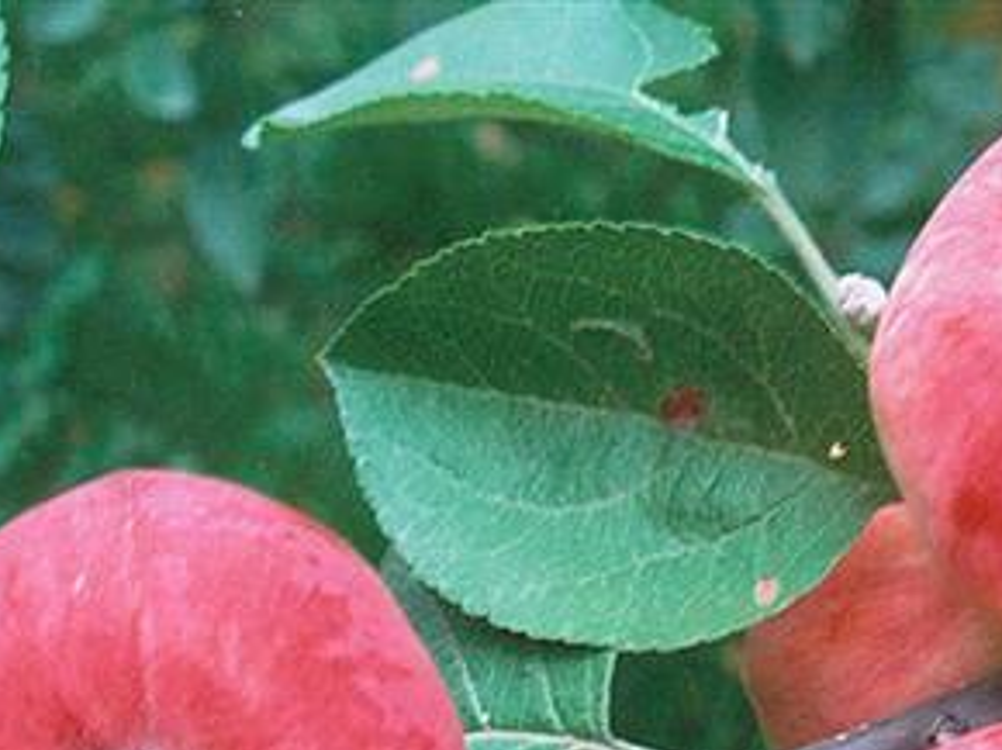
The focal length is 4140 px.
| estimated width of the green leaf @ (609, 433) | 46 mm |
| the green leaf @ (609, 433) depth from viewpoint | 459 mm |
